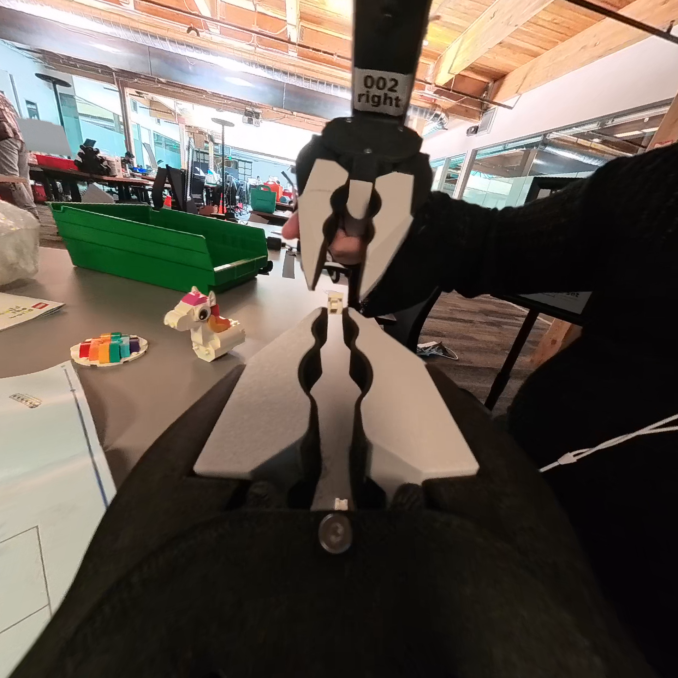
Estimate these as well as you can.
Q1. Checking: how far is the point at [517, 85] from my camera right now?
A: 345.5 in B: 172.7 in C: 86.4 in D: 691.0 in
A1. B

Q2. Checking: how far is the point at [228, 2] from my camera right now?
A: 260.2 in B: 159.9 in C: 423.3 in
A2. B

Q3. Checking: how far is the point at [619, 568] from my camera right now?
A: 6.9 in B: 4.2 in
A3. A

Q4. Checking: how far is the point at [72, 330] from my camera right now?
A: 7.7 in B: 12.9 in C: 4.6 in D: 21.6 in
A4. B

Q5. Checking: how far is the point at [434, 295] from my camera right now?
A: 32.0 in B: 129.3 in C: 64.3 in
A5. A

